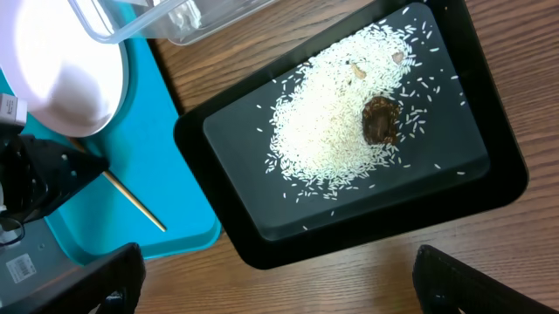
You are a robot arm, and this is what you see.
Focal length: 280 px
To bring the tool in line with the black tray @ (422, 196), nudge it right.
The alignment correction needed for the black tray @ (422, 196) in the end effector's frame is 139 millimetres to the right and 78 millimetres down.
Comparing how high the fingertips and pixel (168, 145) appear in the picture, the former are lower.
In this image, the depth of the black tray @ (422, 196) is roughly 273 millimetres.
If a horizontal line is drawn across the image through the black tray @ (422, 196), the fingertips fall below it.
